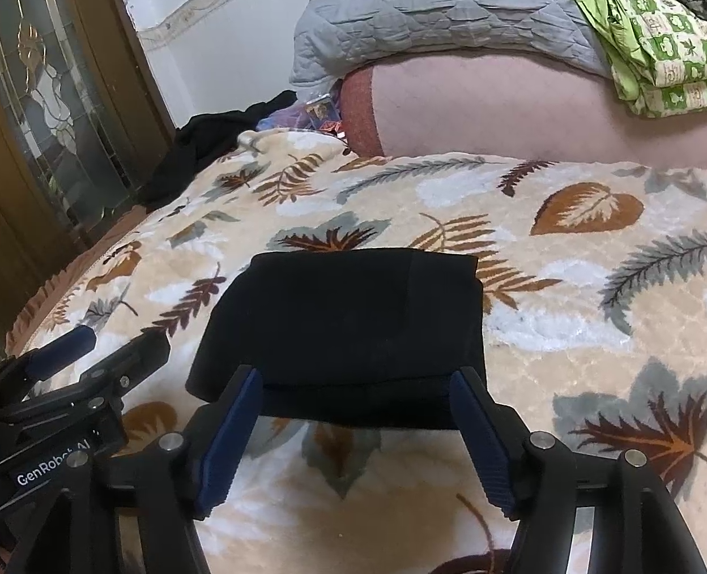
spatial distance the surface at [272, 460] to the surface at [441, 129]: 55 centimeters
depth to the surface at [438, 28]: 44 centimeters
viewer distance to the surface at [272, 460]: 22 centimeters
